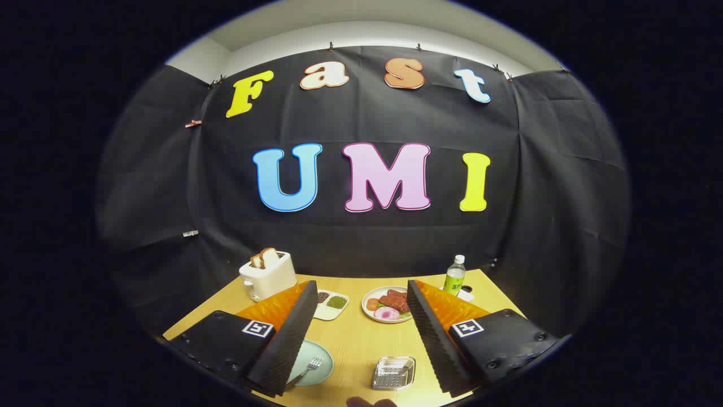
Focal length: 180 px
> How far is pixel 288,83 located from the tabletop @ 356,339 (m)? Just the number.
1.22
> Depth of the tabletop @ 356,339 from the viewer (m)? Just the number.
0.39
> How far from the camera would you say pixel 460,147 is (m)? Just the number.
0.72
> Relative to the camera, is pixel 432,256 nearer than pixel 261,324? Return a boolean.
false
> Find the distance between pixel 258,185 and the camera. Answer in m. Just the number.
0.75
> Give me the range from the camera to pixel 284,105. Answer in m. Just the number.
0.67
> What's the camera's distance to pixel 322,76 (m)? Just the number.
0.64
